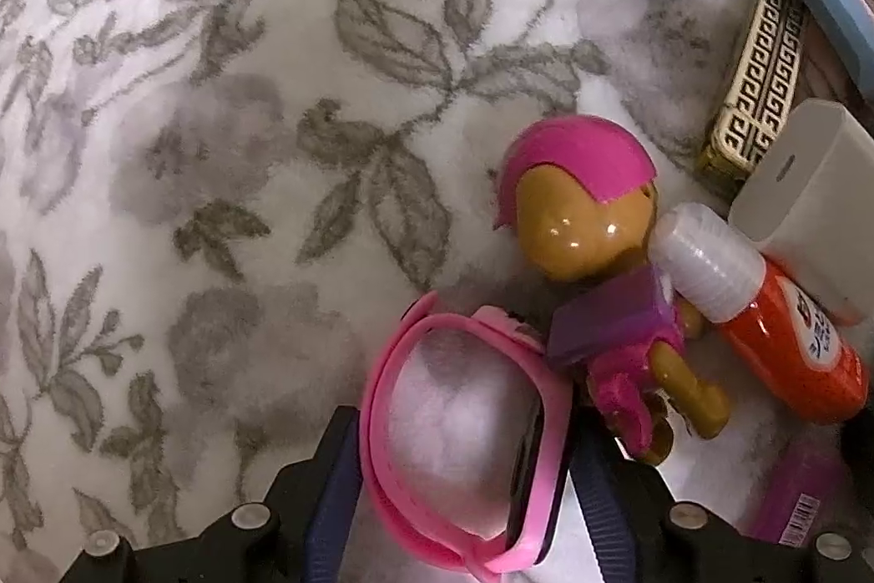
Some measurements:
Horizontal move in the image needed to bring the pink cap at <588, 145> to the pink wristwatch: left.
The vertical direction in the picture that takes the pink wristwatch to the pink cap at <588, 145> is up.
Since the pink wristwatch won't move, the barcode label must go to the left in the image to meet it.
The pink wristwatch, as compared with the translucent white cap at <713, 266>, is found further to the left in the image.
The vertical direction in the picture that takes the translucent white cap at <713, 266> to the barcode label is down.
